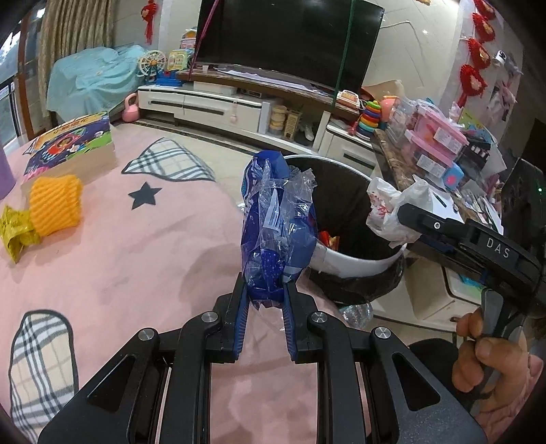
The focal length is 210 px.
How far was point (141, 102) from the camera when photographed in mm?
1338

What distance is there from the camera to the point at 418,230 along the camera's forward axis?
0.426ft

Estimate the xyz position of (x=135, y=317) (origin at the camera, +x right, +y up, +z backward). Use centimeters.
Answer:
(-10.4, -7.6, -13.7)

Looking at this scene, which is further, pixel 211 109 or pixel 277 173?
pixel 211 109

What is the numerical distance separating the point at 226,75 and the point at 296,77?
451 millimetres

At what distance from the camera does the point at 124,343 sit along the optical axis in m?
0.12

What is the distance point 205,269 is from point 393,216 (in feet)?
0.55

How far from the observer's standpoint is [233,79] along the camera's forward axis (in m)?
1.08

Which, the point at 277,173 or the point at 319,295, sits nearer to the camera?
the point at 277,173

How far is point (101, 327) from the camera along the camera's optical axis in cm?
12.1

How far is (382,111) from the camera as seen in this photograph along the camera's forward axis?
2.912ft

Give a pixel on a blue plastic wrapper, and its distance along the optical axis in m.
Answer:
(276, 222), 0.115 m

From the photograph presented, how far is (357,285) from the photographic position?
18.2cm

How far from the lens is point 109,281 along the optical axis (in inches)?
5.94

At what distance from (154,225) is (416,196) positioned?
25.1 centimetres

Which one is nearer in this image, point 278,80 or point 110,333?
point 110,333

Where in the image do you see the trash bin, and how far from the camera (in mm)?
[355, 263], 172 mm

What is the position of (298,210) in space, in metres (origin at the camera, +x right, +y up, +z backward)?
(0.020, 0.008, -0.121)

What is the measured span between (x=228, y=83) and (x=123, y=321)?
1385 mm
